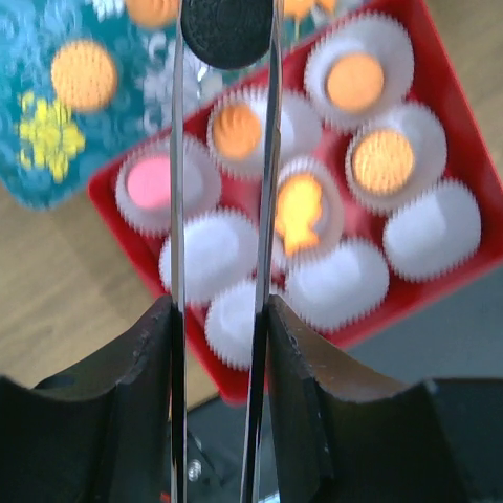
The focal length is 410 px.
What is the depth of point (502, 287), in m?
0.354
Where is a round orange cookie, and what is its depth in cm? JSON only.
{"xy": [384, 157], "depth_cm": 31.6}
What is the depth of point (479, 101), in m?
0.322
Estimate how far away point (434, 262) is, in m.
0.327
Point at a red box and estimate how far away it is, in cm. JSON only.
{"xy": [437, 89], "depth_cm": 28.4}
